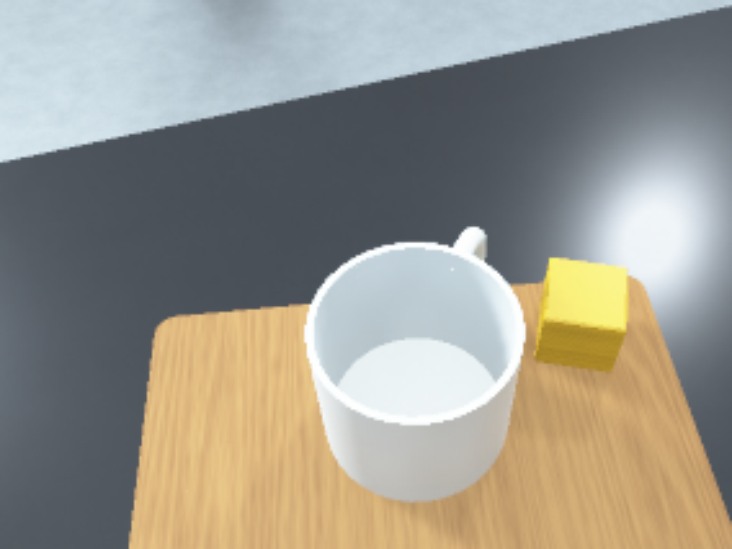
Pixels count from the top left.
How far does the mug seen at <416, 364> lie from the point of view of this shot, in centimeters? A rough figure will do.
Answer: 39
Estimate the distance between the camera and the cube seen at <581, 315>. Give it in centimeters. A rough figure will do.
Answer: 35
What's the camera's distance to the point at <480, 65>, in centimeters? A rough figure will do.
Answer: 54
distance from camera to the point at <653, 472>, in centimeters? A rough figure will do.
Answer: 34
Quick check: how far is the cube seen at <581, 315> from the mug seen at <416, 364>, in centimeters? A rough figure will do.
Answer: 9
